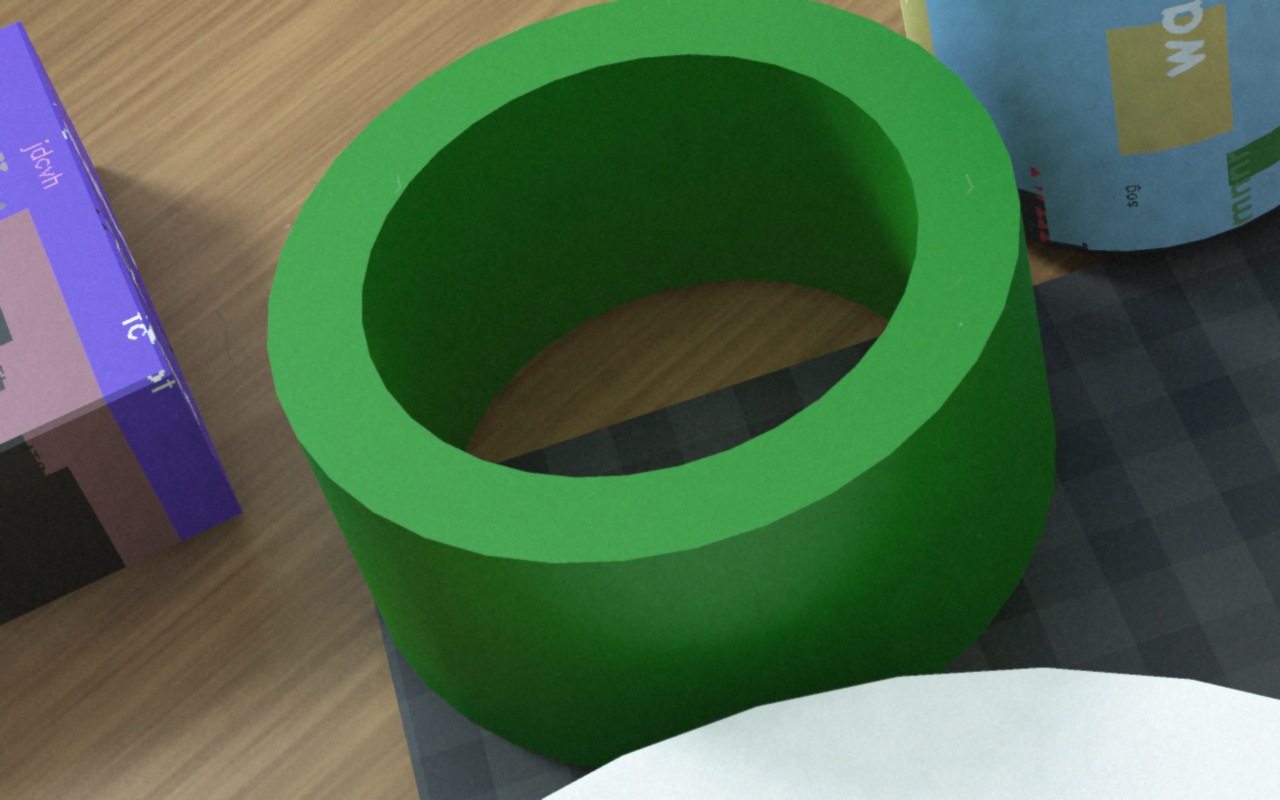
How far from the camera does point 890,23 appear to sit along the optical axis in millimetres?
468

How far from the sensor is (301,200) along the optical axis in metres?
0.471

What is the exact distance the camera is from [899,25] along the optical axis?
46.8cm

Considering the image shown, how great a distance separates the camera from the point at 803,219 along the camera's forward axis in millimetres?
419

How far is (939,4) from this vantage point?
0.397 m

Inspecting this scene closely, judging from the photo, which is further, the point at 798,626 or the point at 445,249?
the point at 445,249

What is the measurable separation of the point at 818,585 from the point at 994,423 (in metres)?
0.032

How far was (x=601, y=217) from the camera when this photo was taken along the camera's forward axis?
424mm

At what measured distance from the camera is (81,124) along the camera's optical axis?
49.5 cm

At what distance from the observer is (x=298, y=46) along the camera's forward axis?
49.6 centimetres

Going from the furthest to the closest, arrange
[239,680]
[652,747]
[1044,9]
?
1. [239,680]
2. [1044,9]
3. [652,747]

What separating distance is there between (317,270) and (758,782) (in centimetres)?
9.5

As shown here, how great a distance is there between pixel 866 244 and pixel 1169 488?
0.057 metres

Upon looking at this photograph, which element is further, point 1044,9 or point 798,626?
point 1044,9

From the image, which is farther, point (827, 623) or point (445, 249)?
point (445, 249)

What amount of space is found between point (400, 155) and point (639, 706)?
87 millimetres

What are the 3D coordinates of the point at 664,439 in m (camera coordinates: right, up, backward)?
(0.004, -0.006, -0.419)

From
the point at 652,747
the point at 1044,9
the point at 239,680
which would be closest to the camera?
the point at 652,747

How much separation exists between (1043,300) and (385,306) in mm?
99

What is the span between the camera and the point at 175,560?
0.426 metres

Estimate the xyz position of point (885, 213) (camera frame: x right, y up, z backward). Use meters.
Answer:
(0.035, 0.026, -0.400)

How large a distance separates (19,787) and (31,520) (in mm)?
39

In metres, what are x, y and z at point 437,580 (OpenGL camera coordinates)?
(-0.026, -0.023, -0.361)
